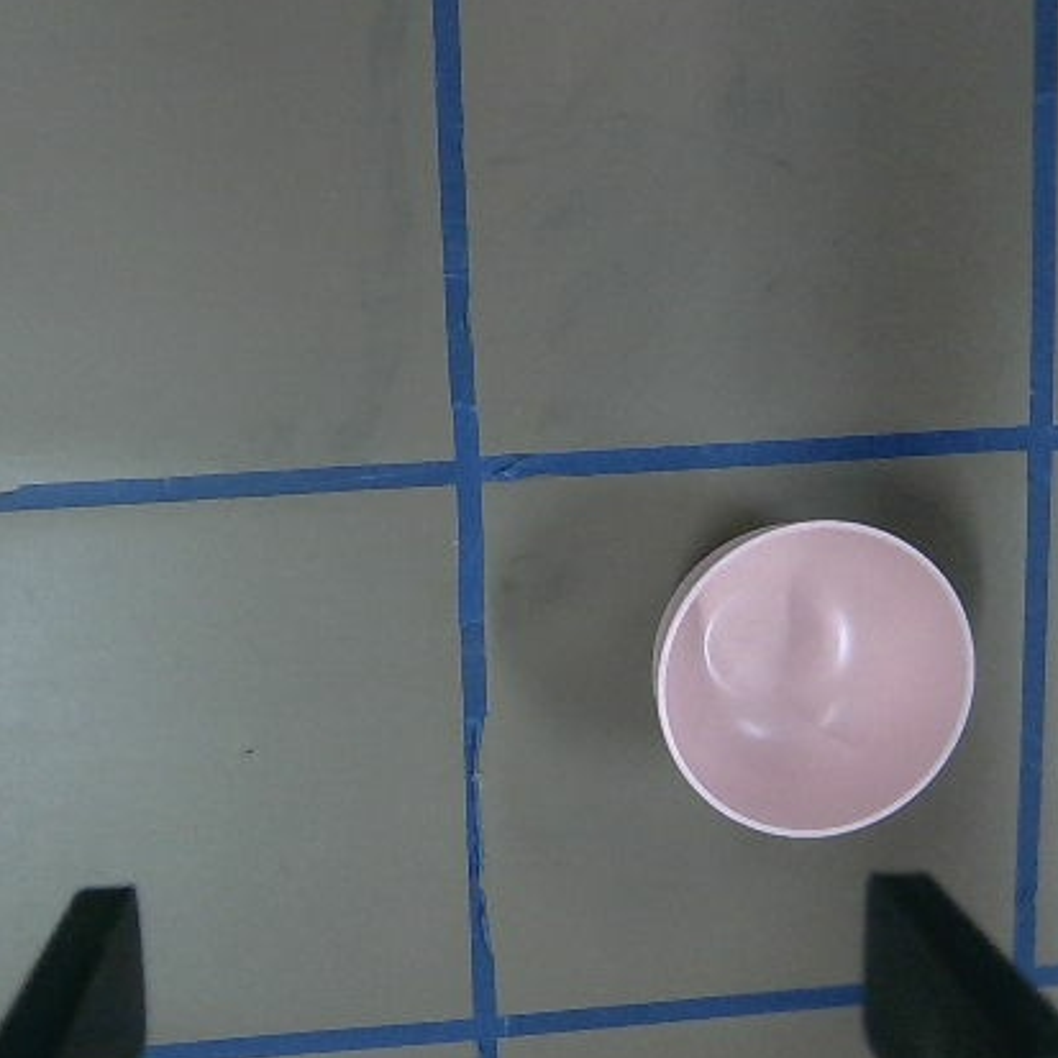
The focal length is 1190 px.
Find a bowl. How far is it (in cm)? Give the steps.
Location: (815, 662)
Endpoints: (813, 521), (813, 836)
Apparent size = 836 - 521 = 315 px
Physical size ≈ 11.9 cm
Distance from the camera = focal length · physical size / apparent size = 1190 · 11.9 / 315 = 45.0 cm
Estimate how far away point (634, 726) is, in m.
0.489
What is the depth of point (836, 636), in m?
0.476
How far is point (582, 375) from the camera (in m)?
0.466
